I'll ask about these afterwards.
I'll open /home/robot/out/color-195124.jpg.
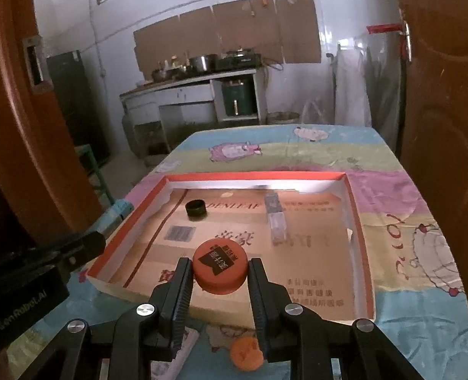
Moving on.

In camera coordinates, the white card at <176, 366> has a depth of 6in.
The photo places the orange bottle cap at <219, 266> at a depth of 5in.
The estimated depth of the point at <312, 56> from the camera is 68in.
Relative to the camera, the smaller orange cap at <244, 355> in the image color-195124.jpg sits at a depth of 6in.
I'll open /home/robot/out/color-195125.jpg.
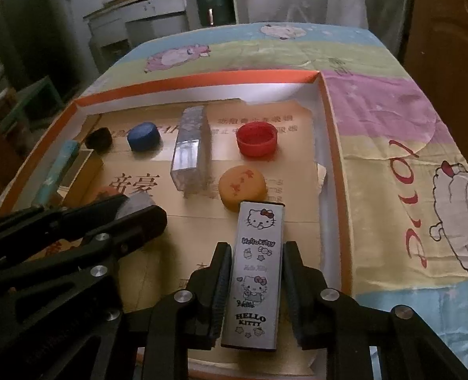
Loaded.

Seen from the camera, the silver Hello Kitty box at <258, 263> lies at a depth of 5in.
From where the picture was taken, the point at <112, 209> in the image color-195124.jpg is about 8in away.
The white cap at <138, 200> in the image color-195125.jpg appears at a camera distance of 6in.
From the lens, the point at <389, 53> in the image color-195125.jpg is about 12in away.
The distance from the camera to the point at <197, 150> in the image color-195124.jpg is 23in.
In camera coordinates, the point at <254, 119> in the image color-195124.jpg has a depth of 69in.
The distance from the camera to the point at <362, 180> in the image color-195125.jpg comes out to 6in.
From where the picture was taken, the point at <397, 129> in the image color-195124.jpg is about 41in away.
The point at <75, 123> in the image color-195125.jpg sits 10in from the camera.
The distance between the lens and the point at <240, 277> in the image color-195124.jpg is 4in.
